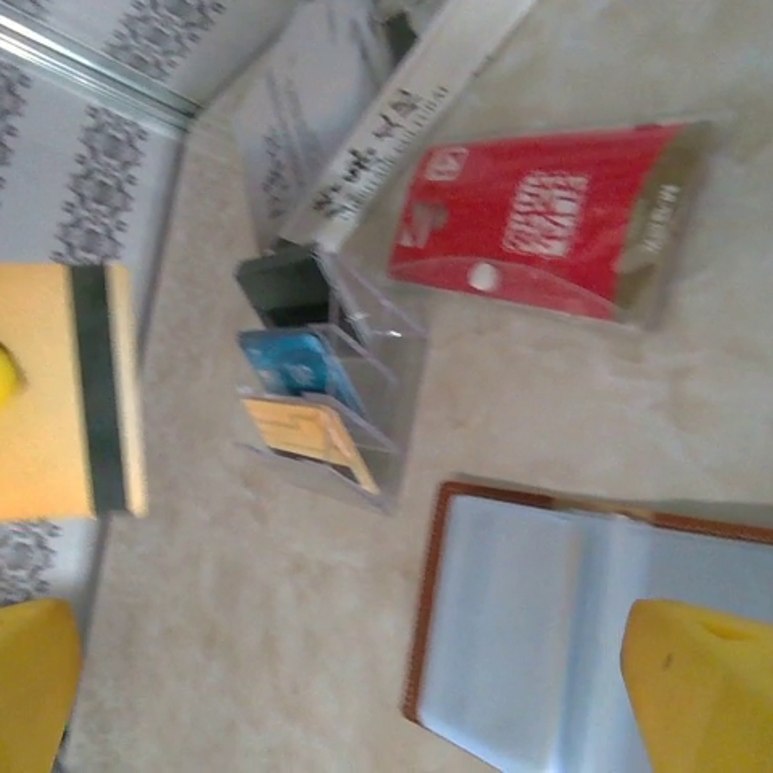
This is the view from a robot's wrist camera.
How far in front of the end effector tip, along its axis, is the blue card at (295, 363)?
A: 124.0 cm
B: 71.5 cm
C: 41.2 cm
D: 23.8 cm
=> D
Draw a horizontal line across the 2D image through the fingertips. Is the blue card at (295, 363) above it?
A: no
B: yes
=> B
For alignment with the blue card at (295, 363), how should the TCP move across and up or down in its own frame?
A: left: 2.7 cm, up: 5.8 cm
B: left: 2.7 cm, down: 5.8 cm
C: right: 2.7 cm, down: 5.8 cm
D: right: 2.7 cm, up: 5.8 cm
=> B
